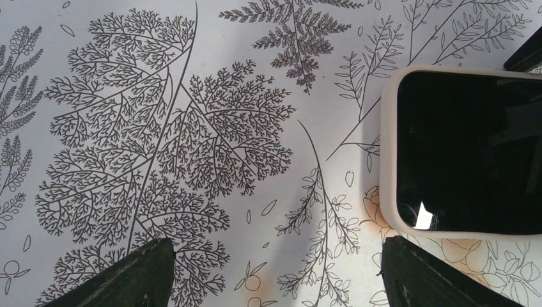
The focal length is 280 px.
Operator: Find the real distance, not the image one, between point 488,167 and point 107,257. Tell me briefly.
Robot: 17.0 centimeters or so.
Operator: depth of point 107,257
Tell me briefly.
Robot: 11.5 centimeters or so.
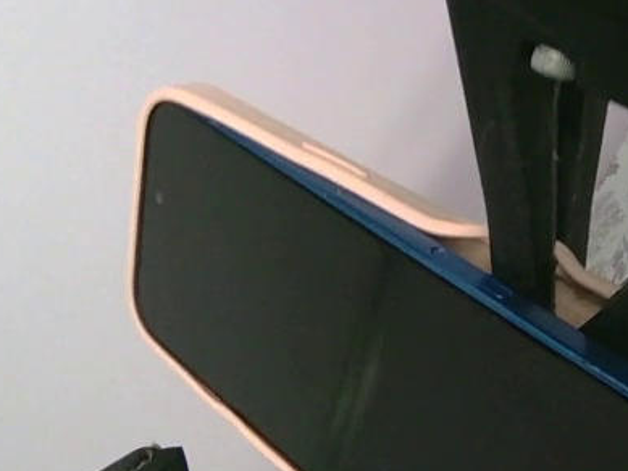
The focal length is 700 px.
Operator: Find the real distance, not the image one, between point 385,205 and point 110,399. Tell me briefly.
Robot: 33.5 centimeters or so.
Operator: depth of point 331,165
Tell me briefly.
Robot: 14.6 centimeters or so.
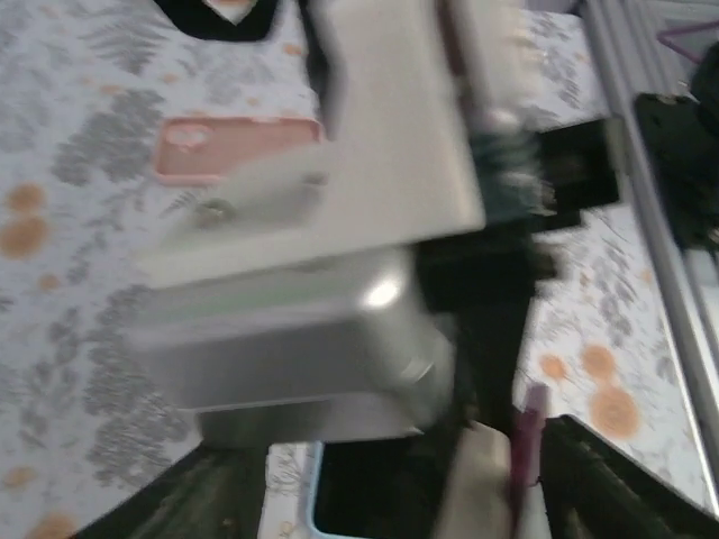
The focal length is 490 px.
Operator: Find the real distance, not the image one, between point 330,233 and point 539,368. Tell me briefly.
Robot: 36.0 centimeters or so.
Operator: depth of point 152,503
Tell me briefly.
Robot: 6.3 centimeters or so.
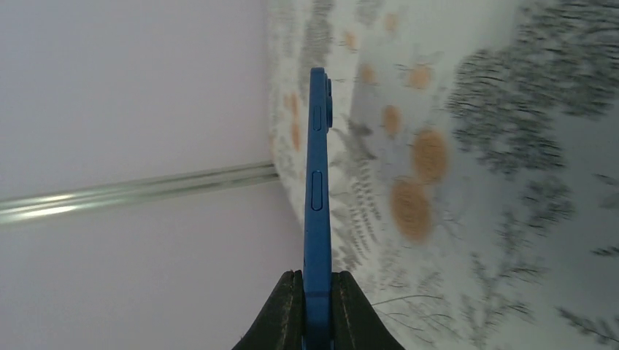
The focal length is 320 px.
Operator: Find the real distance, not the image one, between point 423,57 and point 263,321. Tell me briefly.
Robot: 15.0 centimeters or so.
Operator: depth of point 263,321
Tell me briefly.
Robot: 6.3 centimeters or so.
